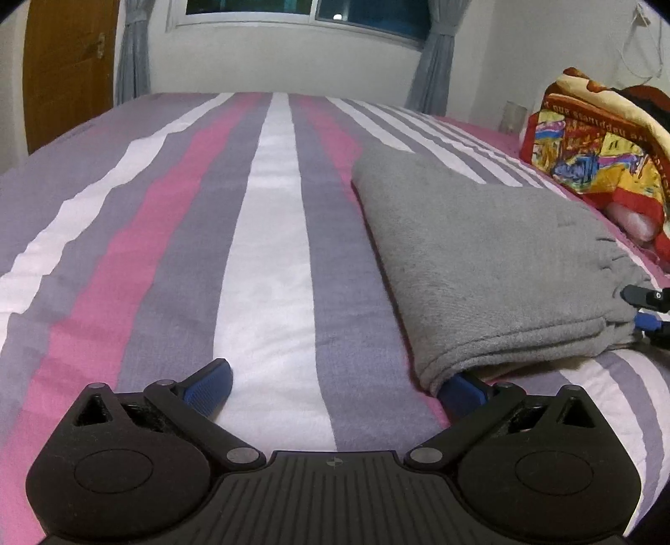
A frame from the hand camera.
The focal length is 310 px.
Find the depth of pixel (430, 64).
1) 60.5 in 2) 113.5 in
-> 1
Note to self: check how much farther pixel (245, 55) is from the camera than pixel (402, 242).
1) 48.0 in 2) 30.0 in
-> 1
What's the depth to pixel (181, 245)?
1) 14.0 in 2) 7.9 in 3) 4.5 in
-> 2
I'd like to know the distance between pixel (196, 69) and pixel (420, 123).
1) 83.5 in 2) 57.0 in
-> 2
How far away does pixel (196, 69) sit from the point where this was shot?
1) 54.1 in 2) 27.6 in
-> 1
